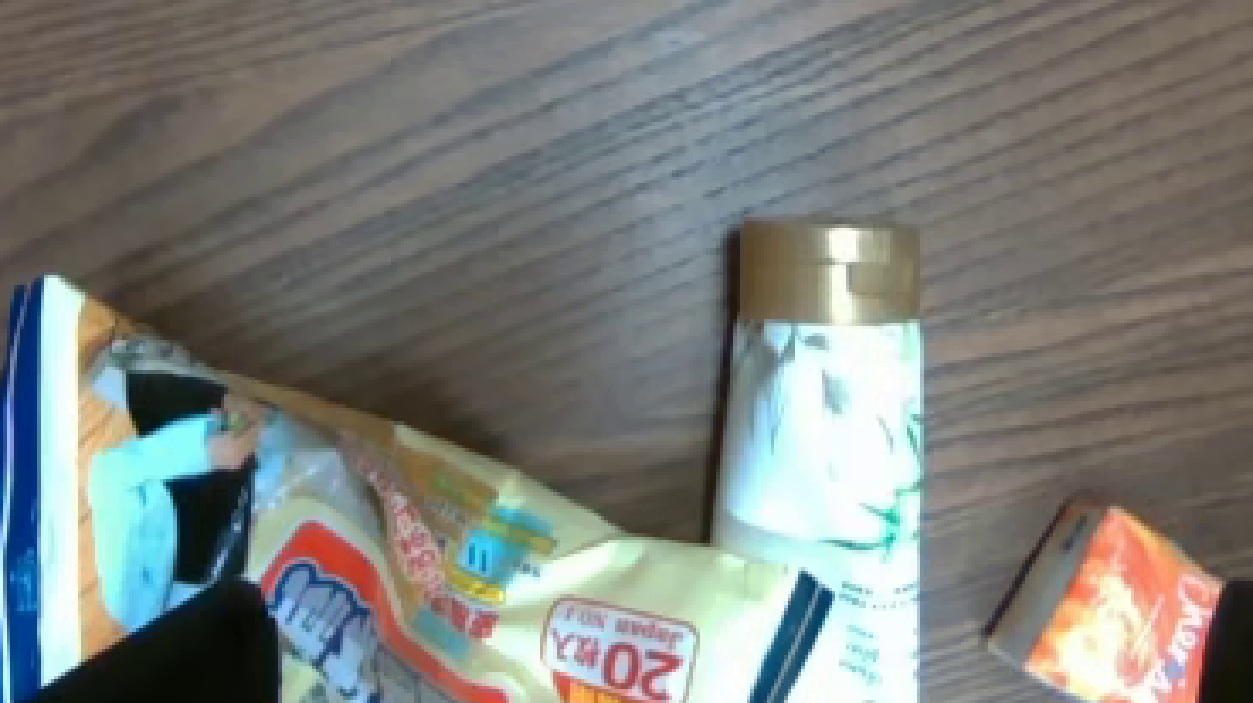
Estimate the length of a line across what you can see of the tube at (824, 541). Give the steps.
True size ~ 5.4 cm
Edge pixels: (714, 540), (918, 543)
Apparent size = sqrt((918 - 714)**2 + (543 - 540)**2) = 204 px
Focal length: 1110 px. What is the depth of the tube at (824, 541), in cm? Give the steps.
Distance from the camera = focal length * true size / apparent size = 1110 * 5.4 / 204 = 29.4 cm
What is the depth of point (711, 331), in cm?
32.1
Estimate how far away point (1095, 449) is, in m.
0.334
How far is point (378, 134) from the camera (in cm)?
31.1
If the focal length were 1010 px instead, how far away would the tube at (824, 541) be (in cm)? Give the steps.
Distance from the camera = focal length * true size / apparent size = 1010 * 5.4 / 204 = 26.7 cm
